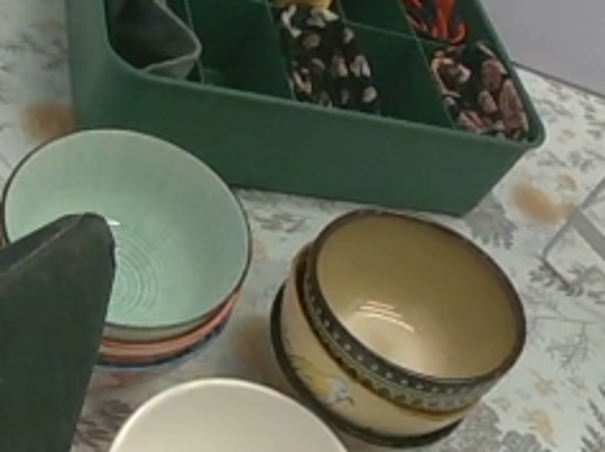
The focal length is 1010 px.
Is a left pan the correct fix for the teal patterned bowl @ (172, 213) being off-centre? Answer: Yes
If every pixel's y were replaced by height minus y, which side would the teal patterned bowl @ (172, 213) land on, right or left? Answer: Left
